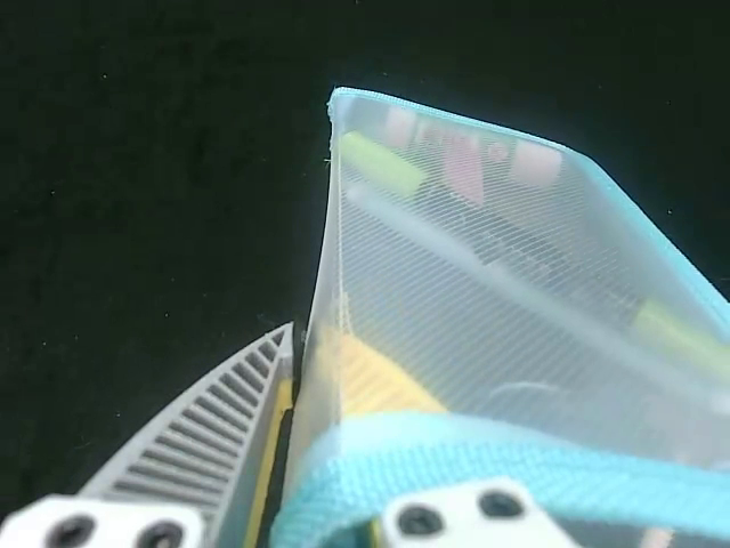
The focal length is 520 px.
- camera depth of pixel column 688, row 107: 27 cm
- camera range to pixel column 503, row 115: 26 cm
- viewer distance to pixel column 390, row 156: 24 cm
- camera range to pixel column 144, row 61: 24 cm
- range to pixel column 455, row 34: 26 cm
